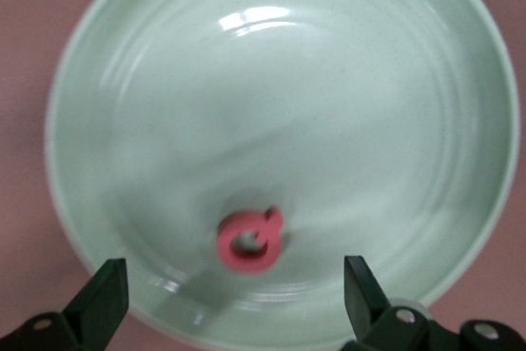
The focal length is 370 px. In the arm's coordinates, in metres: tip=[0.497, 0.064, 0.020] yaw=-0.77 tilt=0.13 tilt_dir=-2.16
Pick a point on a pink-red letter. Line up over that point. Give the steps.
Pink-red letter: at (252, 241)
Going straight down, the gripper lands at: (236, 242)
Offset right in the image ≈ 0.008 m
Offset up in the image ≈ -0.002 m
Image right, in the arm's axes = (cos(yaw), sin(yaw)) = (cos(-0.77), sin(-0.77)) = (0.718, -0.696)
Image up, in the arm's axes = (-sin(yaw), cos(yaw)) = (0.696, 0.718)
Move = offset right × image right + offset up × image up = 0.008 × (0.718, -0.696) + (-0.002) × (0.696, 0.718) = (0.004, -0.007) m
Goal = tip + move = (0.497, 0.064) + (0.004, -0.007) = (0.501, 0.057) m
Length of the move = √(0.004² + (-0.007)²) = 0.008 m
Lined up already (within 0.02 m)? 0.008 < 0.02, so yes
